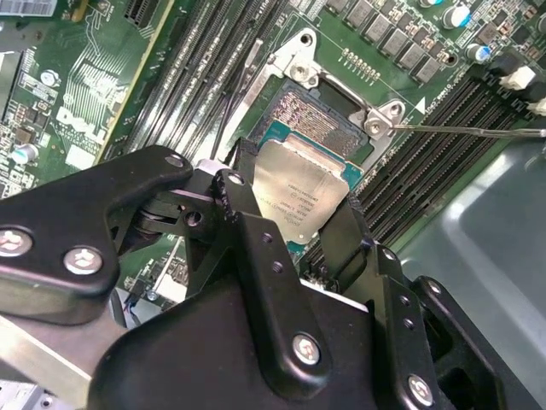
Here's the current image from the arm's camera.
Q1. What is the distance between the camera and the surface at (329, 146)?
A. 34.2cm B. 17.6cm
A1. B. 17.6cm

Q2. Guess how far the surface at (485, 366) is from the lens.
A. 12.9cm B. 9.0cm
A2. B. 9.0cm

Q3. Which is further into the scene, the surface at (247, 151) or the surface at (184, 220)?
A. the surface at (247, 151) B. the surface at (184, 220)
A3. A. the surface at (247, 151)

